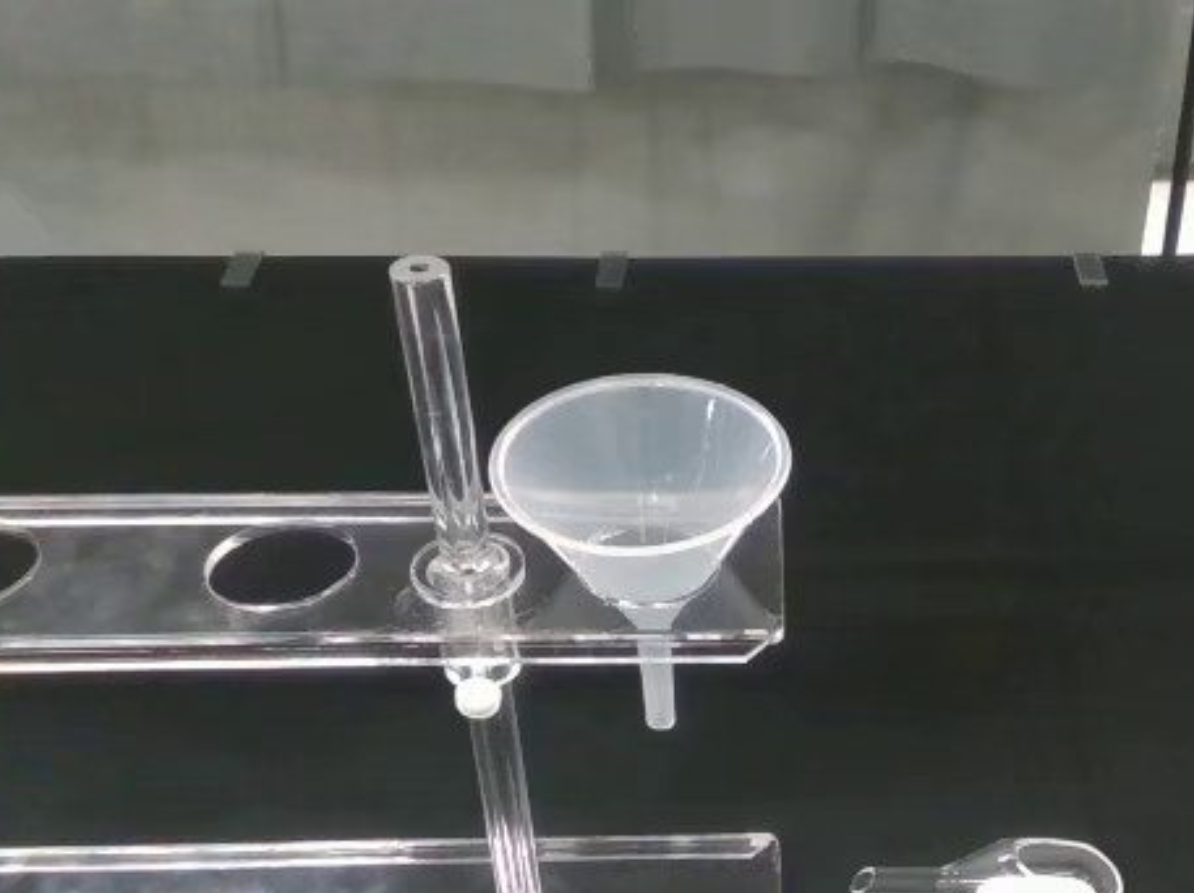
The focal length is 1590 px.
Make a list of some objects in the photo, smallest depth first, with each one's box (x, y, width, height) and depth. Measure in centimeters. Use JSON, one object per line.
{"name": "clear glass tube", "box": [389, 256, 100, 316], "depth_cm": 43.3}
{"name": "clear plastic funnel", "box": [491, 376, 301, 352], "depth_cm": 51.0}

